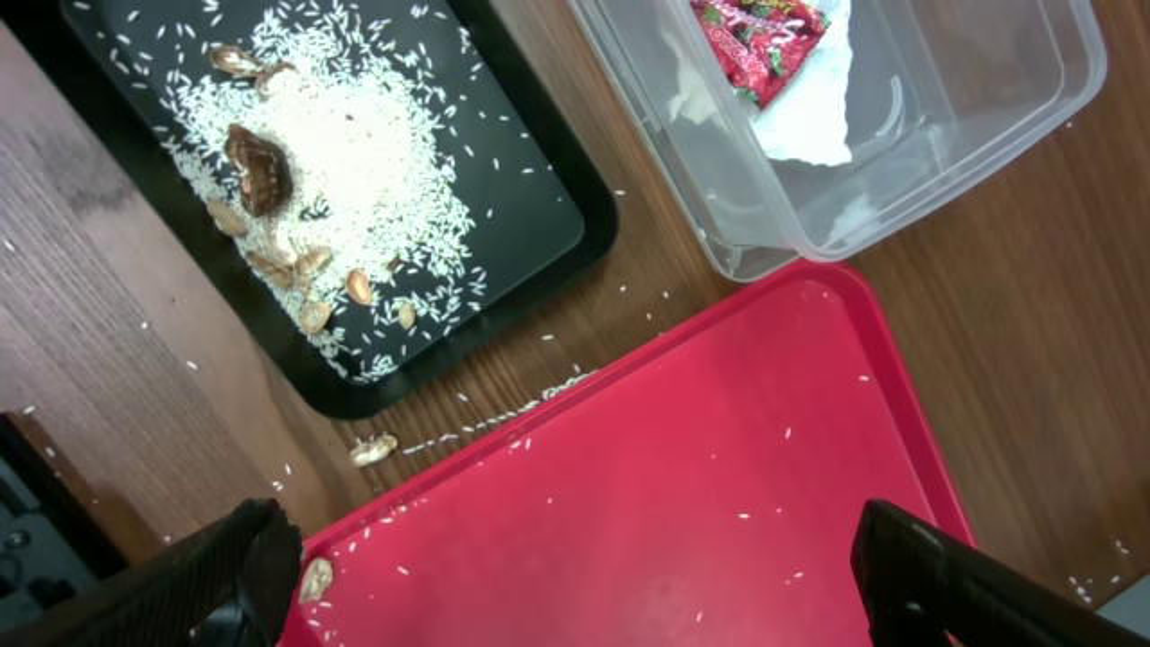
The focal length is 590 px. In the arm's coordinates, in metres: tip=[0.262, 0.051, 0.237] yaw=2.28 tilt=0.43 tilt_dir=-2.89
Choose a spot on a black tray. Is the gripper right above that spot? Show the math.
Black tray: at (541, 254)
Where the gripper would land: (488, 349)
Error right in the picture ≈ 0.031 m
Error up in the picture ≈ 0.056 m
Picture right, in the arm's axes = (cos(yaw), sin(yaw)) = (cos(2.28), sin(2.28)) = (-0.651, 0.759)
Picture up, in the arm's axes = (-sin(yaw), cos(yaw)) = (-0.759, -0.651)
Move = error right · picture right + error up · picture up = 0.031 · (-0.651, 0.759) + 0.056 · (-0.759, -0.651) = (-0.063, -0.013) m
New position = tip + move = (0.262, 0.051) + (-0.063, -0.013) = (0.199, 0.038) m
Distance to move = √((-0.063)² + (-0.013)²) = 0.064 m
Lined up (within 0.02 m)? 0.064 ≥ 0.02, so no
